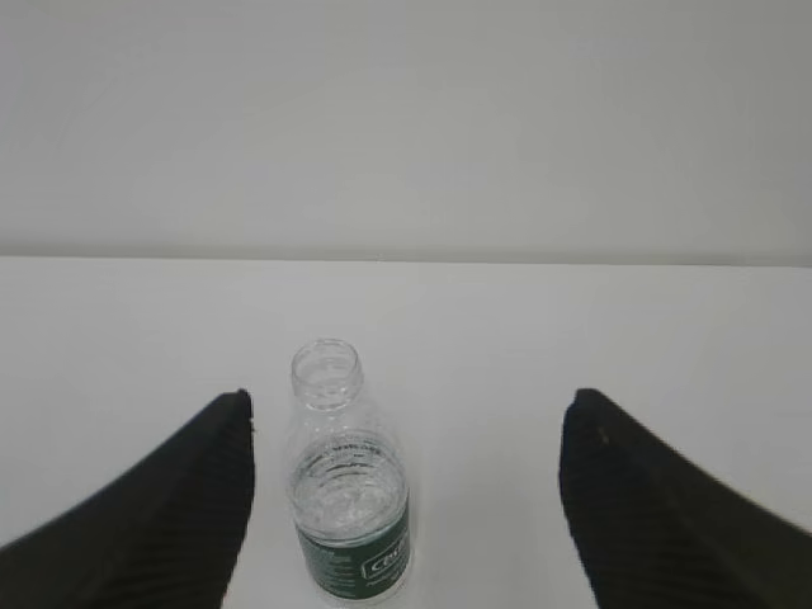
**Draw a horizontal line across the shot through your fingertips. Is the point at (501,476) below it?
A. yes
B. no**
A. yes

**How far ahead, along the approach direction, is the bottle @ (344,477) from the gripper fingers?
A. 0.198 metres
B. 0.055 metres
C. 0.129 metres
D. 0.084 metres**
C. 0.129 metres

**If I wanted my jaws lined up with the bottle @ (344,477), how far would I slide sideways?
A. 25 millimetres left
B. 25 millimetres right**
A. 25 millimetres left

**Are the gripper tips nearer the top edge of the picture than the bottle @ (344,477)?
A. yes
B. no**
A. yes

